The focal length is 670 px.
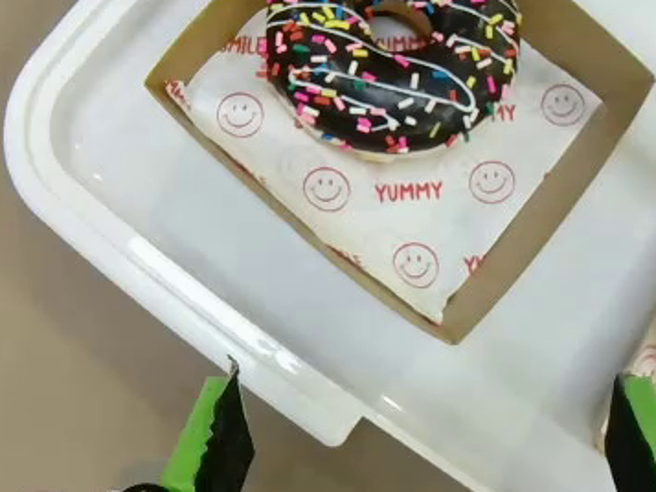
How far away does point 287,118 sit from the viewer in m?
0.250

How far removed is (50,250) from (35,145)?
4.5cm

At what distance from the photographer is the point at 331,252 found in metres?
0.234

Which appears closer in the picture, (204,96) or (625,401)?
(625,401)

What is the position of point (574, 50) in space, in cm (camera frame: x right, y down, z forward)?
(9.6, -7.7, 24.2)

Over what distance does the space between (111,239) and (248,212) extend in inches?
2.07

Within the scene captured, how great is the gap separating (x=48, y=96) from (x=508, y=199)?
0.594 ft

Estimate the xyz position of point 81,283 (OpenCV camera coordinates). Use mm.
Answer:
(-98, 16, 253)

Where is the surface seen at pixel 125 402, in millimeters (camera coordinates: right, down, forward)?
(-80, 61, 248)

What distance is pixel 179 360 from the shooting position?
0.819 ft

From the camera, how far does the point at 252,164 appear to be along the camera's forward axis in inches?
9.77

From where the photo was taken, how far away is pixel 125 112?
0.818ft

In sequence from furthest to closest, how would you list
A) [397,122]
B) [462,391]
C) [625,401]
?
1. [462,391]
2. [397,122]
3. [625,401]

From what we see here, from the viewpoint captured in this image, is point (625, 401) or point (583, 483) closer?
point (625, 401)

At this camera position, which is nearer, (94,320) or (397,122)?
(397,122)

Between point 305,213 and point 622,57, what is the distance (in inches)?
5.31

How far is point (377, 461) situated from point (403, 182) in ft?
0.352

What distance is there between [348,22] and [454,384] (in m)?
0.136

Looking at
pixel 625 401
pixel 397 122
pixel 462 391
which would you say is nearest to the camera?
pixel 625 401

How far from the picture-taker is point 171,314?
22.4cm

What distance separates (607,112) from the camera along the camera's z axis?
0.785 feet

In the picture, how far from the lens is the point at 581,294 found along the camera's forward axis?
0.245 metres

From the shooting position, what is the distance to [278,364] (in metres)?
0.224
